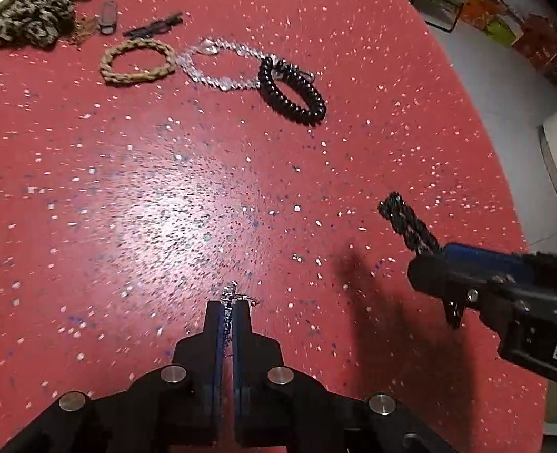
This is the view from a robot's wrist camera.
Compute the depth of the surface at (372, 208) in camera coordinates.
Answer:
9.5 in
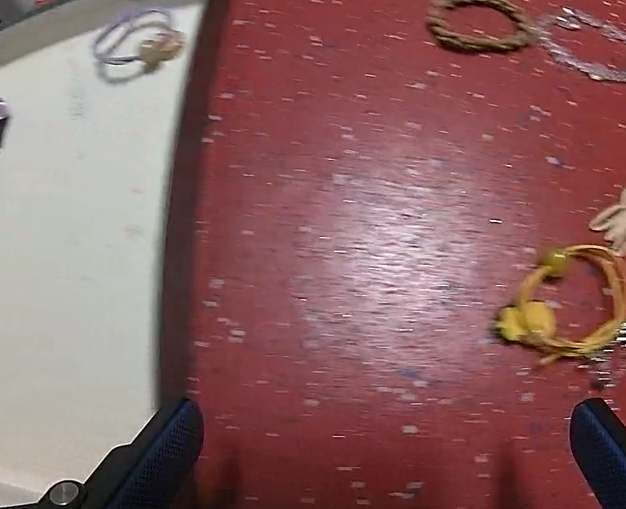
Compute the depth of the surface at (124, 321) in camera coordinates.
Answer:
7.2 in
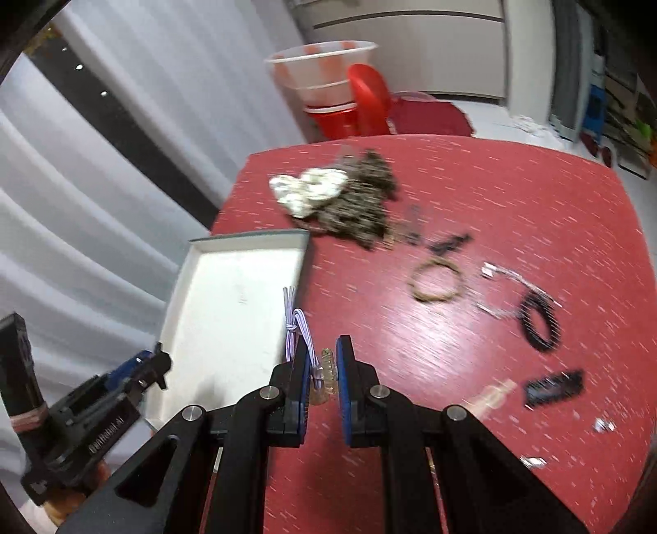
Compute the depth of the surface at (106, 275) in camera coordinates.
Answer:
13.3 in
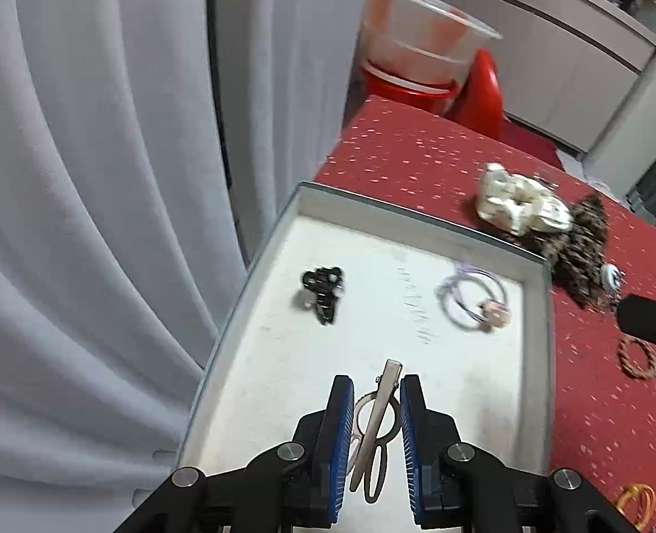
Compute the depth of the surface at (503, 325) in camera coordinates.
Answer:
9.5 in
